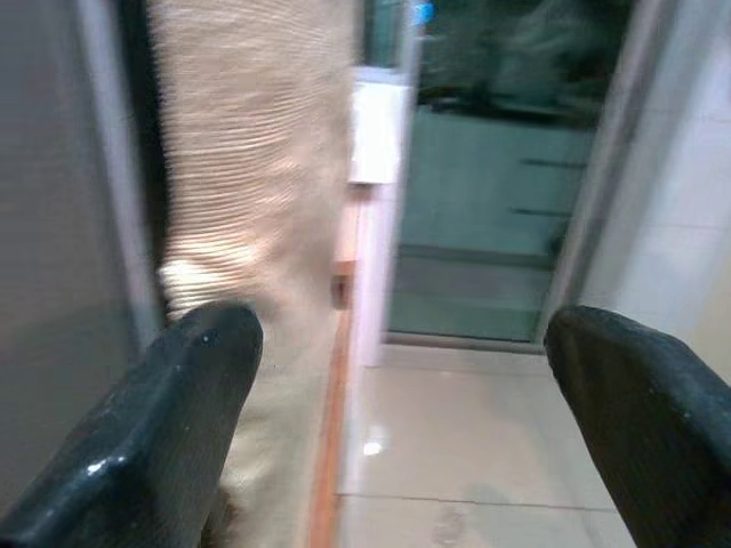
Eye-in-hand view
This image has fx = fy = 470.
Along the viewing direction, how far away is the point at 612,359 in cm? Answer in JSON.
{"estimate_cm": 7.8}

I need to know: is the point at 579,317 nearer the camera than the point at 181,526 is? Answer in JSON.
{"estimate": false}

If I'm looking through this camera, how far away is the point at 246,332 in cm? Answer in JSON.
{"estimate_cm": 9.1}

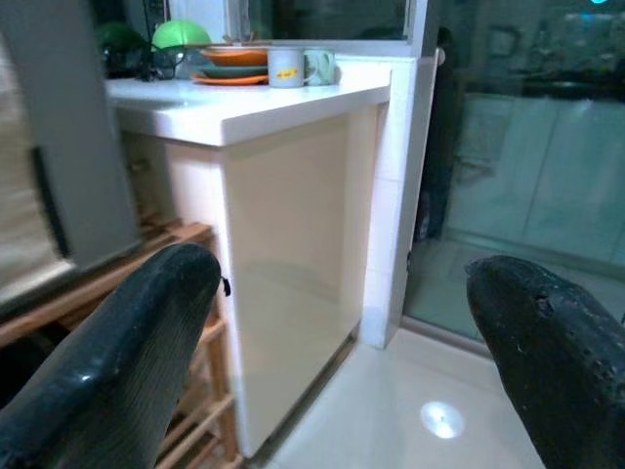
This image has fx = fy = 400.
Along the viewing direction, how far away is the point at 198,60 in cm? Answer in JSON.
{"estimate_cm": 91.0}

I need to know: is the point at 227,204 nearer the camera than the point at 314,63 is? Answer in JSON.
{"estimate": true}

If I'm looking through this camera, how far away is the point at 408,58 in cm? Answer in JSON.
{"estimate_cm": 85.4}

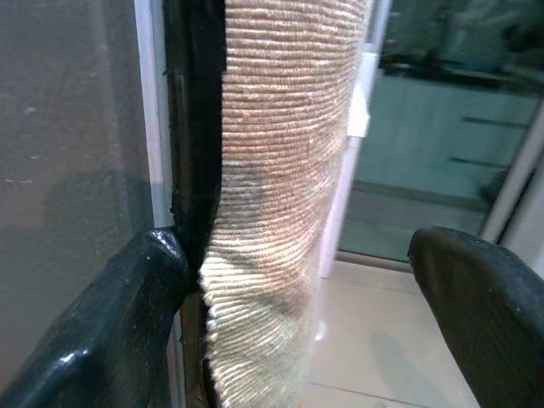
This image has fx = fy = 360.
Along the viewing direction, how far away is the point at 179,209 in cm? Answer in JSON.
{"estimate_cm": 8.2}

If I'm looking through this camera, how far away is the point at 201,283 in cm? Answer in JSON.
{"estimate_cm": 8.5}

